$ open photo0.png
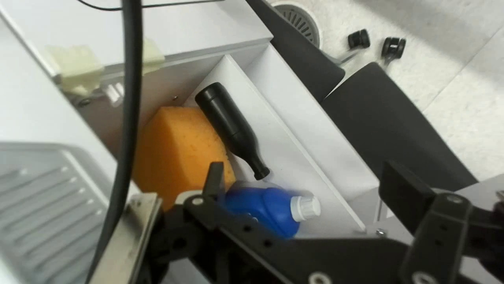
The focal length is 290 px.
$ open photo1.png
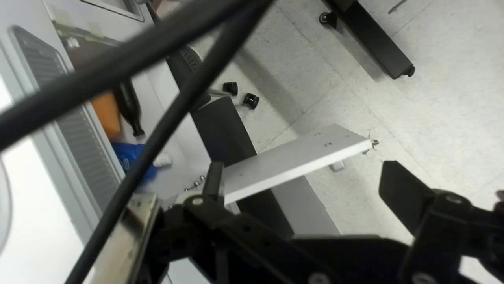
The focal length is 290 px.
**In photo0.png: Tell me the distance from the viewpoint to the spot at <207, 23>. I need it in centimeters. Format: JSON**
{"value_cm": 28.4}

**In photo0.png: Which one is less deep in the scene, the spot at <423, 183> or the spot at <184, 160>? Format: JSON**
{"value": "spot at <423, 183>"}

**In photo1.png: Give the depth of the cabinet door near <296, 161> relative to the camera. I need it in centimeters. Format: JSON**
{"value_cm": 31.6}

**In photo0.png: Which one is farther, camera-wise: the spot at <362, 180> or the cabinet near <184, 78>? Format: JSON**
{"value": "spot at <362, 180>"}

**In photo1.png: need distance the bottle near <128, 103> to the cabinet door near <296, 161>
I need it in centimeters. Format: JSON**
{"value_cm": 28.2}

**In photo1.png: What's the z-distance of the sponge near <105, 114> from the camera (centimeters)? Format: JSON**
{"value_cm": 41.5}

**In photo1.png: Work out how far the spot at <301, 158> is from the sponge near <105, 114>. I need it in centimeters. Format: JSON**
{"value_cm": 28.5}

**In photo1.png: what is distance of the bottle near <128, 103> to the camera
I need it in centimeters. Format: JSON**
{"value_cm": 44.5}

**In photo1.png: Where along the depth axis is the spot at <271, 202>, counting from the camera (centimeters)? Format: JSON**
{"value_cm": 48.5}

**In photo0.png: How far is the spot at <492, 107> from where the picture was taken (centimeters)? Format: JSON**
{"value_cm": 72.7}

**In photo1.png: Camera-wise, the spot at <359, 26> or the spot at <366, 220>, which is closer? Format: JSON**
{"value": "spot at <359, 26>"}

